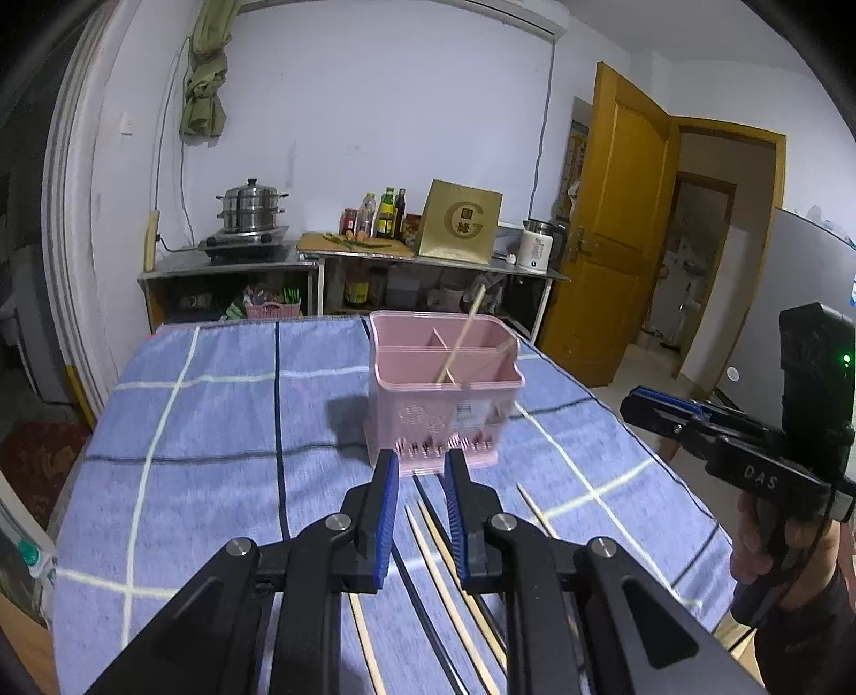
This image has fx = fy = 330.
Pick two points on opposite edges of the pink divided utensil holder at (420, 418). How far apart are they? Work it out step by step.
Actual size ≈ 17.1 cm
Edge pixels: (441, 469), (448, 314)
Size in pixels = √((448 − 441)² + (469 − 314)²) = 155 px
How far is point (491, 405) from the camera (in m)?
0.317
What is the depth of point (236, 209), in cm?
100.3
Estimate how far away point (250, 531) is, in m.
0.236
